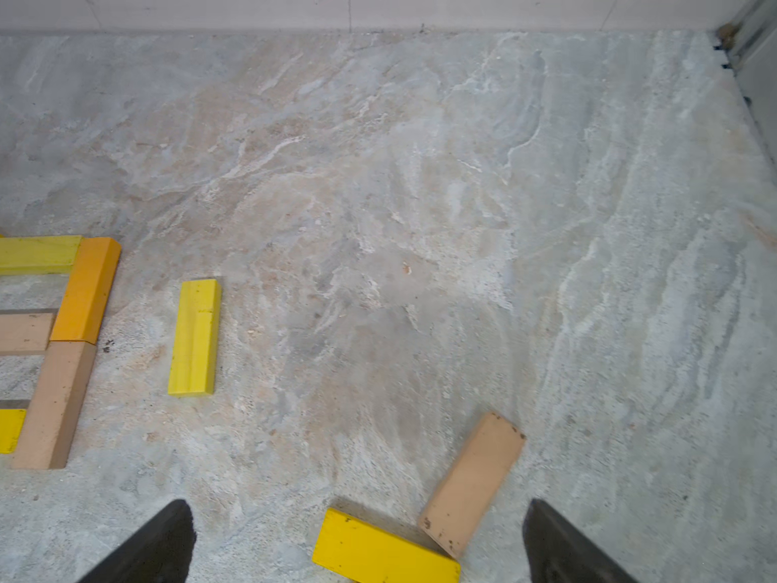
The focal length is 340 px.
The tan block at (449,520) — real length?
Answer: 89 mm
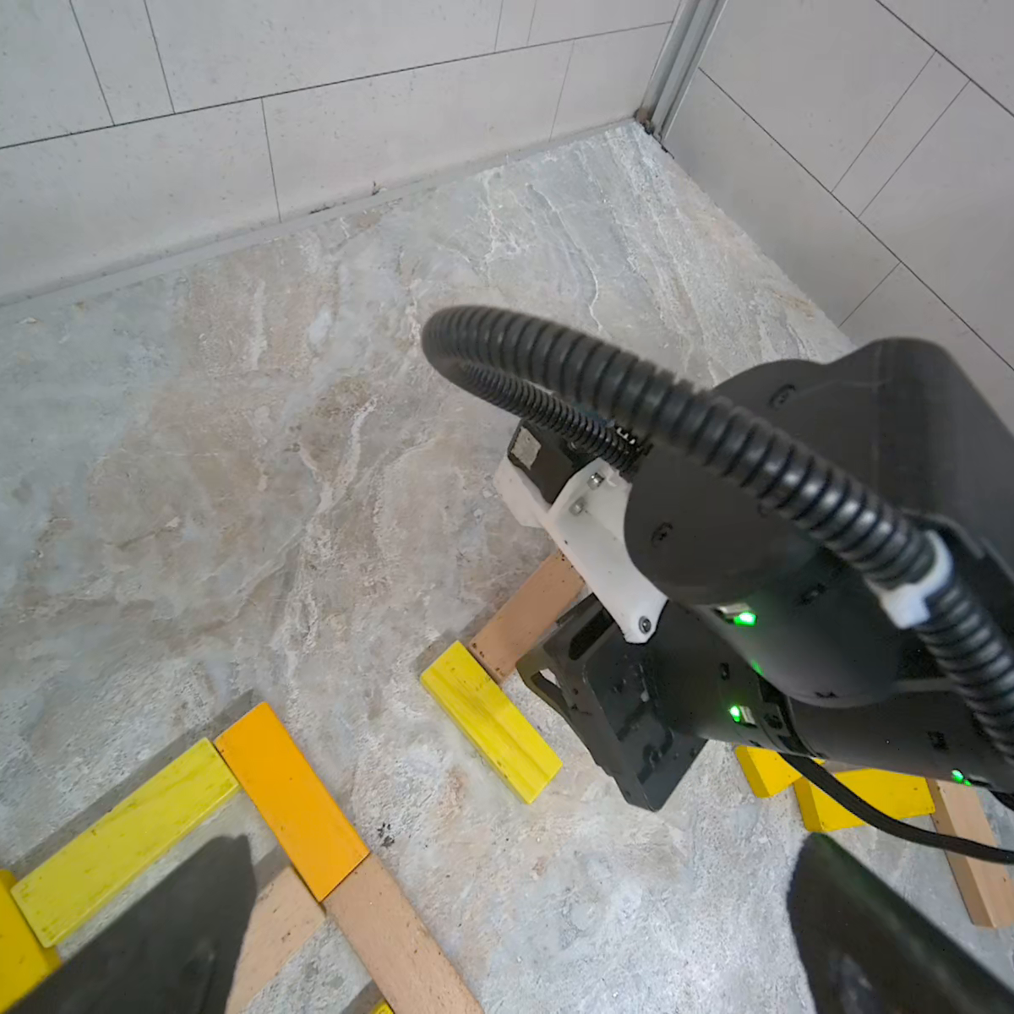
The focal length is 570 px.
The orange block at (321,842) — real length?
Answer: 88 mm
